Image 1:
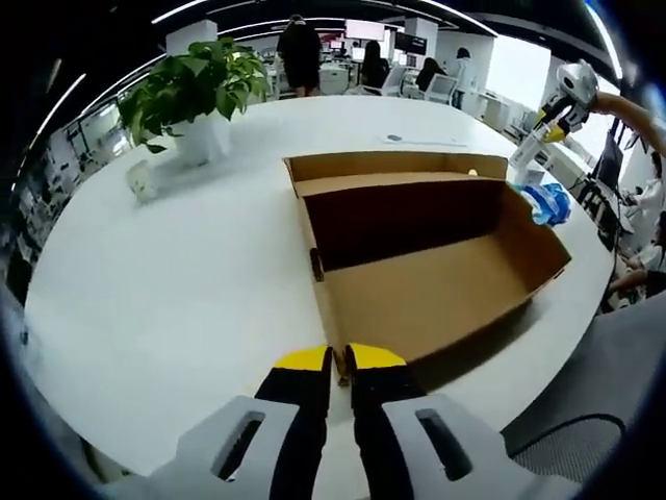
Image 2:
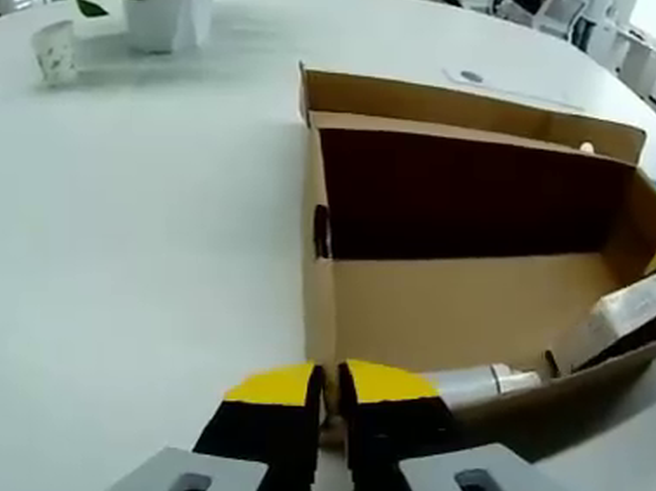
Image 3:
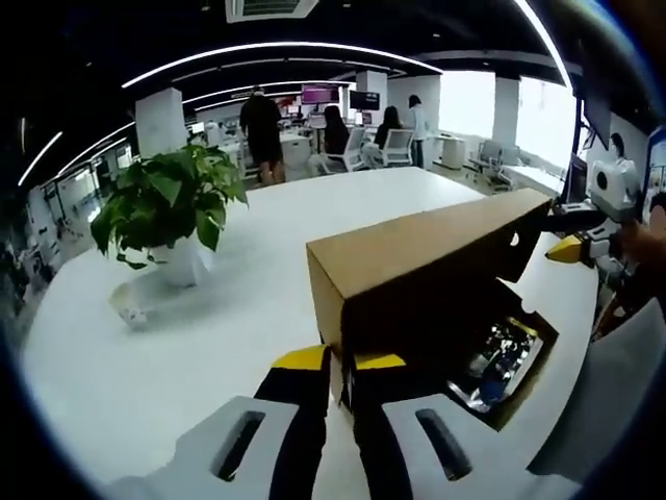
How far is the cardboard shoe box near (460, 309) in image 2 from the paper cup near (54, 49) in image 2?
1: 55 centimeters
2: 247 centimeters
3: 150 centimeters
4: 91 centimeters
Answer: 1
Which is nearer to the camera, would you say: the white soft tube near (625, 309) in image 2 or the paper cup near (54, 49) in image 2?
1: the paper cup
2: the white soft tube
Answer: 2
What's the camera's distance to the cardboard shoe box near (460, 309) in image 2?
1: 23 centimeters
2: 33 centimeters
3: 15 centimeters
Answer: 1
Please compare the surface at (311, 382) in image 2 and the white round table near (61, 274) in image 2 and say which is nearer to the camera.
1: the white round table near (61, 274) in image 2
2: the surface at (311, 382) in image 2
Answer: 2
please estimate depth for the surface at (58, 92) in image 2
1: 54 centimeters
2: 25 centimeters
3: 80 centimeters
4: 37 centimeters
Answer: 4
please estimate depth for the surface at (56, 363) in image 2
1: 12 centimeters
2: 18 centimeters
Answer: 2
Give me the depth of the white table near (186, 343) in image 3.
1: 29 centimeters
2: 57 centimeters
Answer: 1
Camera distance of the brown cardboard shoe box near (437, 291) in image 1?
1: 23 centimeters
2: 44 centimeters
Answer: 1
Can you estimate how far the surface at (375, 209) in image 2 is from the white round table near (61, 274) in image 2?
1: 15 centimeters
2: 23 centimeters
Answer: 2
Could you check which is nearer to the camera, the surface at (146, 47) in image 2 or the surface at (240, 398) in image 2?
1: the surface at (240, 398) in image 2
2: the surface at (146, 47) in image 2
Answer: 1
